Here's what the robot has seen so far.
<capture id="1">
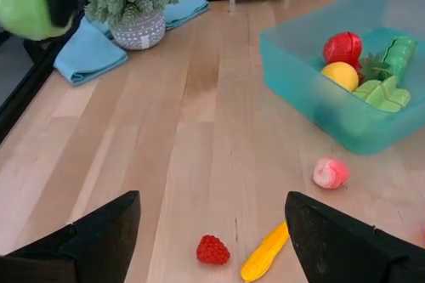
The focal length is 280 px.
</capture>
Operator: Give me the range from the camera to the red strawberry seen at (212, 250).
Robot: In camera coordinates, the red strawberry seen at (212, 250) has a depth of 221mm.
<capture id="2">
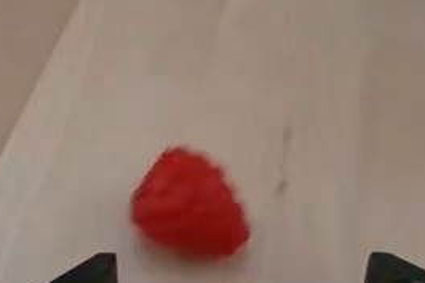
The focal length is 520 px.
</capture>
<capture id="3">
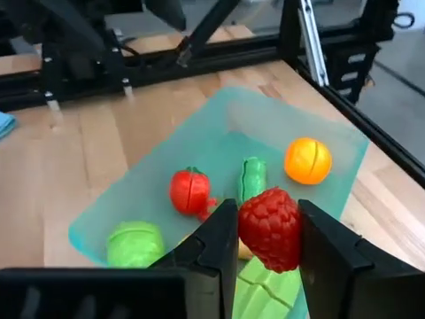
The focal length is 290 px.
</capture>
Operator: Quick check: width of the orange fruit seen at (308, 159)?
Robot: To fit around the orange fruit seen at (308, 159), the fingers should spread 52mm.
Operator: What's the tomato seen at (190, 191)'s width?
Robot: A grasp on the tomato seen at (190, 191) requires a jaw opening of about 39mm.
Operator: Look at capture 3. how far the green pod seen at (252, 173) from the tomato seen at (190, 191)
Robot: The real-world distance between the green pod seen at (252, 173) and the tomato seen at (190, 191) is approximately 72mm.
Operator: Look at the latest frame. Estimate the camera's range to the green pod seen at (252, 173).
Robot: The green pod seen at (252, 173) has a depth from the camera of 318mm.
